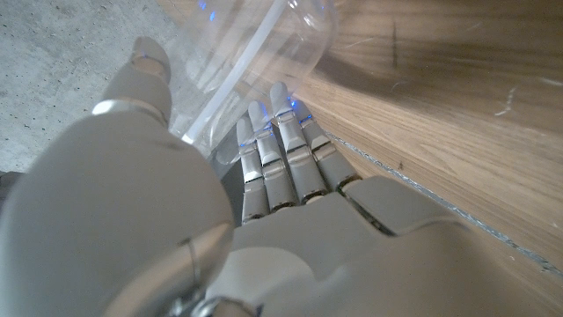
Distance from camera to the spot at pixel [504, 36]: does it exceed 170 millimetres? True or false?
False
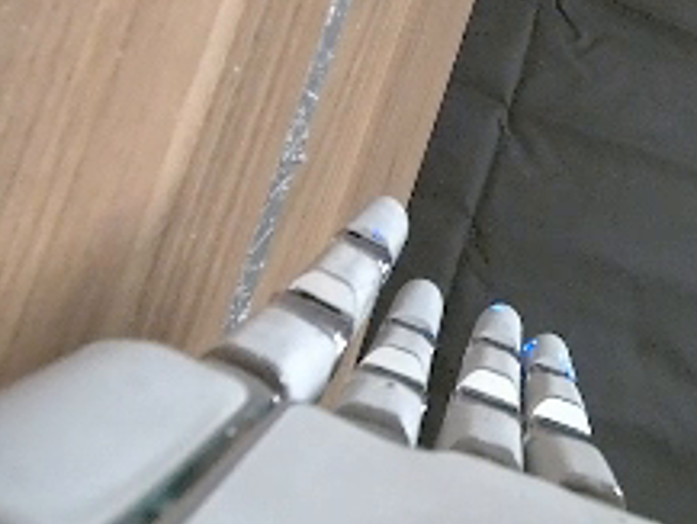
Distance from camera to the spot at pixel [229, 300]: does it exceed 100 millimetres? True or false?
True
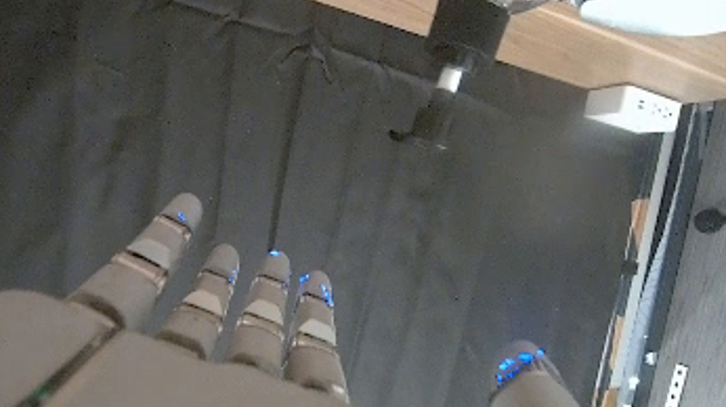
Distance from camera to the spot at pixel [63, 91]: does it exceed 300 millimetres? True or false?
True
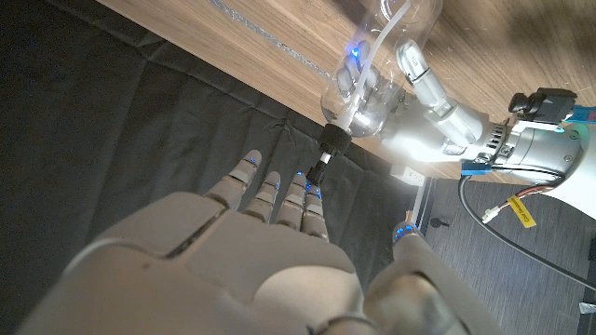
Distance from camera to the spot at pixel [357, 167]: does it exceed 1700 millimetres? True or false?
False
